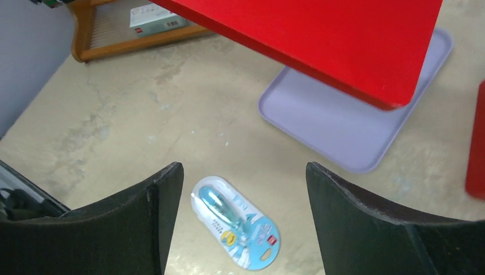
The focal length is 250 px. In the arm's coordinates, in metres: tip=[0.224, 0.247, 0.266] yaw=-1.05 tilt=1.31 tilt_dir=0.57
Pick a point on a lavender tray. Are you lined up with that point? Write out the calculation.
Lavender tray: pixel (344, 128)
Going straight down, the gripper lands at: (277, 217)
Error right in the picture: about 0.116 m
Error up in the picture: about 0.136 m
Picture right, in the arm's axes = (cos(yaw), sin(yaw)) = (cos(-1.05), sin(-1.05)) = (0.498, -0.867)
Picture up, in the arm's axes = (-sin(yaw), cos(yaw)) = (0.867, 0.498)
Move = error right * picture right + error up * picture up = 0.116 * (0.498, -0.867) + 0.136 * (0.867, 0.498) = (0.176, -0.033) m
New position = tip + move = (0.224, 0.247) + (0.176, -0.033) = (0.400, 0.214) m
Distance to move = sqrt(0.176^2 + (-0.033)^2) = 0.179 m
Lined up (within 0.02 m)? 0.179 >= 0.02, so no
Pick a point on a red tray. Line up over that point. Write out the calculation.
Red tray: pixel (354, 42)
Going straight down, the gripper lands at: (277, 217)
Error right in the picture: about 0.077 m
Error up in the picture: about 0.085 m
Picture right, in the arm's axes = (cos(yaw), sin(yaw)) = (cos(-1.05), sin(-1.05)) = (0.498, -0.867)
Picture up, in the arm's axes = (-sin(yaw), cos(yaw)) = (0.867, 0.498)
Move = error right * picture right + error up * picture up = 0.077 * (0.498, -0.867) + 0.085 * (0.867, 0.498) = (0.112, -0.024) m
New position = tip + move = (0.224, 0.247) + (0.112, -0.024) = (0.336, 0.223) m
Distance to move = sqrt(0.112^2 + (-0.024)^2) = 0.115 m
Lined up before the move (within 0.02 m)? 0.115 >= 0.02, so no
